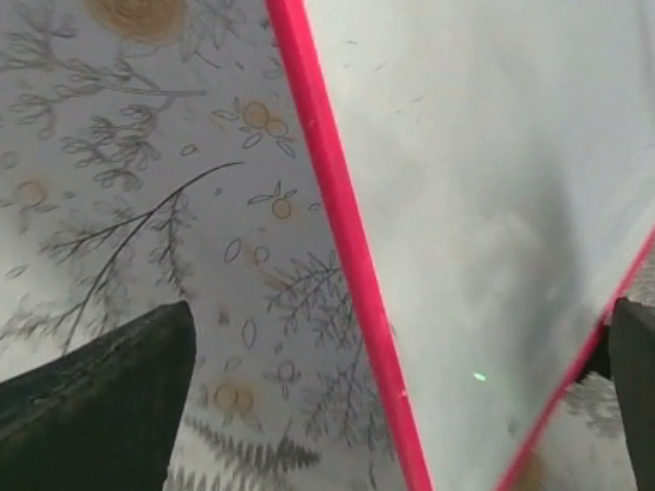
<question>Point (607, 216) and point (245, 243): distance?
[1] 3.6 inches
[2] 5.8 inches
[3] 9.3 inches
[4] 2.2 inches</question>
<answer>2</answer>
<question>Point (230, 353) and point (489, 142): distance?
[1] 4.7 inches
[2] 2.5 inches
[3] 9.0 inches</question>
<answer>1</answer>
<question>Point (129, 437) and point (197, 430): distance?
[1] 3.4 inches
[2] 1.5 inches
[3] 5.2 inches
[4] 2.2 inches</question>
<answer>3</answer>
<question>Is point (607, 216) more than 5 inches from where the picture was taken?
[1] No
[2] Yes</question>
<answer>2</answer>
